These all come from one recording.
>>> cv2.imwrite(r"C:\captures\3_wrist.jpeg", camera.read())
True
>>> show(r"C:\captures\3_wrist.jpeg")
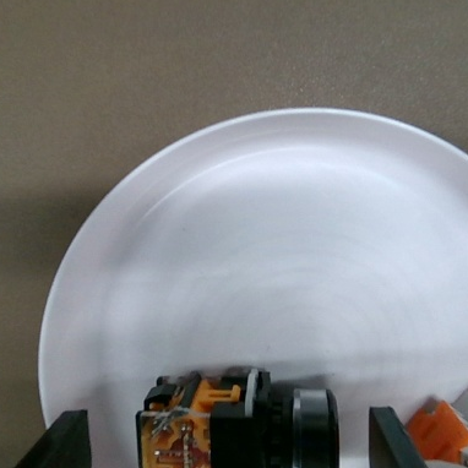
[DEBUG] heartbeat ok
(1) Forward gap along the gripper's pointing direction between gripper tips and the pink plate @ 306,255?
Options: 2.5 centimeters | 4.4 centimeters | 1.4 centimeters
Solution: 1.4 centimeters
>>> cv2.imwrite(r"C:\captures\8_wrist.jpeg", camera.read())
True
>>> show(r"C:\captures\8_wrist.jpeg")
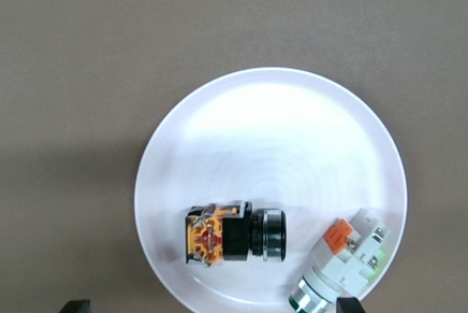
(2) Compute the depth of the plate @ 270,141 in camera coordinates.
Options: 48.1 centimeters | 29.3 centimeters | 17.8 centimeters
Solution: 29.3 centimeters
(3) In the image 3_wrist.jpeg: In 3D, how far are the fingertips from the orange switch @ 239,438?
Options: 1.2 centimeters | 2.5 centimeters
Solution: 1.2 centimeters
